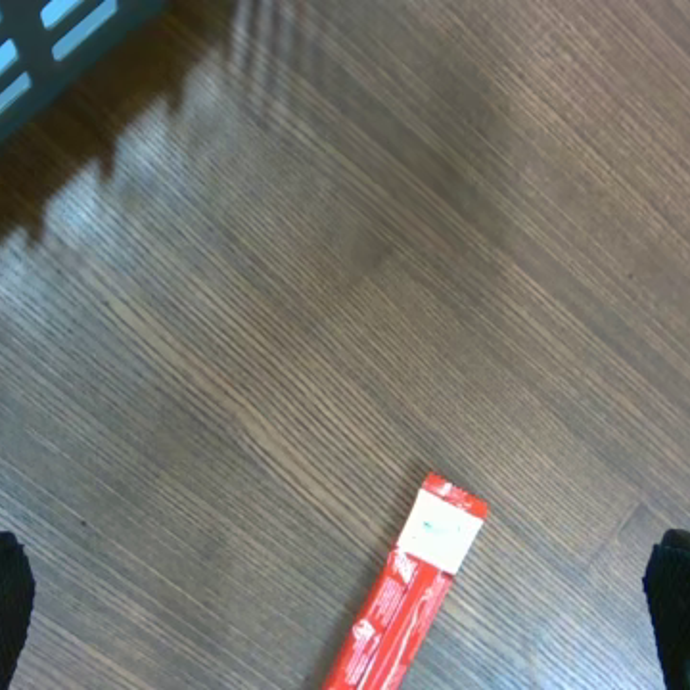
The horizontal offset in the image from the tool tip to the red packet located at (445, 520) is 4.4 centimeters to the right.
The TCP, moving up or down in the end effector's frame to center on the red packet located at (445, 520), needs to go 10.6 centimeters down.
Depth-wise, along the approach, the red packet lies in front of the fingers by 13.0 centimeters.
